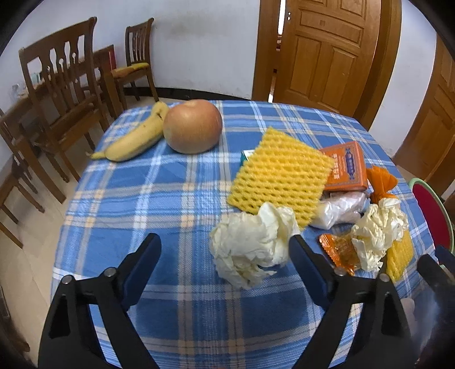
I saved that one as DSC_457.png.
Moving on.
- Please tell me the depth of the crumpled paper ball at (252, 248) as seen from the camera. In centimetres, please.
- Approx. 10.0 centimeters
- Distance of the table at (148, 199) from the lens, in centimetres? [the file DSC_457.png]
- Approx. 16.8 centimeters
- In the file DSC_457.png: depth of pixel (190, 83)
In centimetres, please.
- Approx. 137.2 centimeters
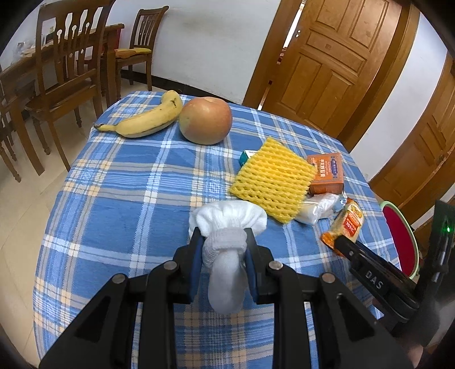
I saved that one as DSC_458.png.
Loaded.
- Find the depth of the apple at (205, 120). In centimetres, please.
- Approx. 19.3 centimeters
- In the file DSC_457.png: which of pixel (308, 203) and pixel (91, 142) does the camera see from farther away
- Pixel (91, 142)
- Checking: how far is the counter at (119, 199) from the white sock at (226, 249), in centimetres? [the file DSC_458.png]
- Approx. 12.3 centimeters
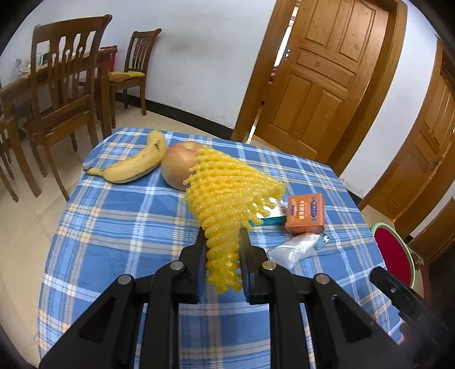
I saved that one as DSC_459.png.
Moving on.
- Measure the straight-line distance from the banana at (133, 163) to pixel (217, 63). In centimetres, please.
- Approx. 131.3 centimeters
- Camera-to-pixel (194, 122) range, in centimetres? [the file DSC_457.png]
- Approx. 17.2 centimeters
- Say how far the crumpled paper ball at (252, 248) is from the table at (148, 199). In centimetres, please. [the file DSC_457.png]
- Approx. 12.0 centimeters
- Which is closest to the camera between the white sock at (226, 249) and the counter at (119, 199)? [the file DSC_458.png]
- The white sock
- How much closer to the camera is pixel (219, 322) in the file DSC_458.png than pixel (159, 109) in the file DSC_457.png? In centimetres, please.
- 12.3 centimeters
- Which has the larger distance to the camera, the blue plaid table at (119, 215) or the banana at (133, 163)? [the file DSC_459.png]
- The banana
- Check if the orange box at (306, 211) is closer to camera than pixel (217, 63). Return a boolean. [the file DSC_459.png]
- True
